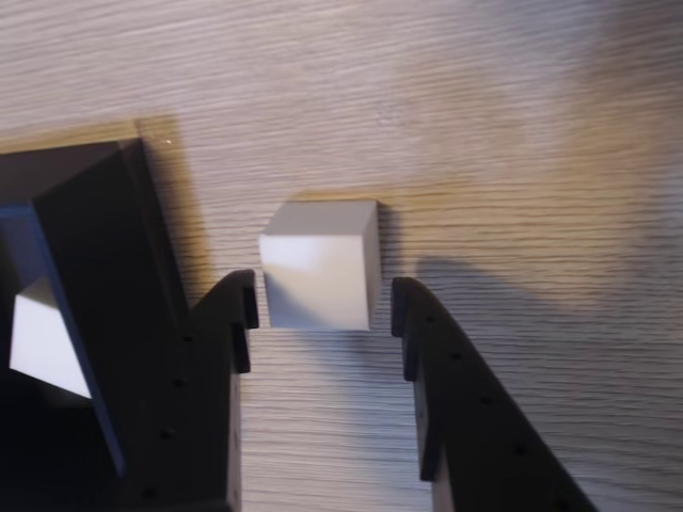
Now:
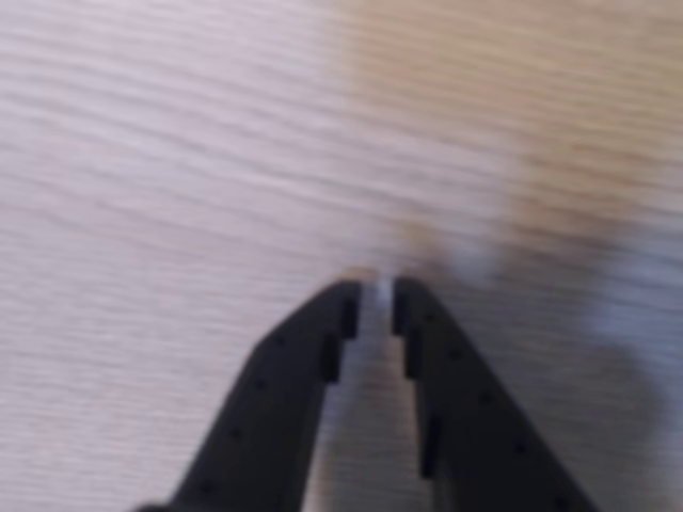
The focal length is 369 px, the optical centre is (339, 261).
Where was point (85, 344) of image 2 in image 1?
out of view
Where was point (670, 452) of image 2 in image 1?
out of view
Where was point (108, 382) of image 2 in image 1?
out of view
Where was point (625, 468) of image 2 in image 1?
out of view
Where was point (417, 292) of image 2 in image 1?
on the gripper
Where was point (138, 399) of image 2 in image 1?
out of view
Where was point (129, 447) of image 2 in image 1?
out of view
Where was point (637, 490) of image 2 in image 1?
out of view
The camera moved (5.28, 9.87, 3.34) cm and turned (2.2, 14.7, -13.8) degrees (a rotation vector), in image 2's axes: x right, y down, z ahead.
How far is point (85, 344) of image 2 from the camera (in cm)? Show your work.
Same point in image 1: out of view, so can't triangulate
Estimated depth ≈ 12.5 cm
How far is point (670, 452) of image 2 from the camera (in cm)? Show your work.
Same point in image 1: out of view, so can't triangulate
Estimated depth ≈ 12.8 cm
